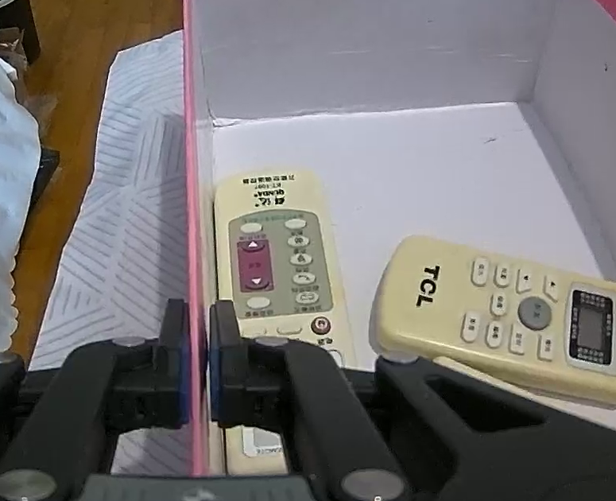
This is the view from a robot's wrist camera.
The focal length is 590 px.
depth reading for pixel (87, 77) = 147.7 centimeters
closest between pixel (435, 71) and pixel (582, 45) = pixel (582, 45)
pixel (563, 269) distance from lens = 27.7 centimeters
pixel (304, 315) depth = 24.1 centimeters
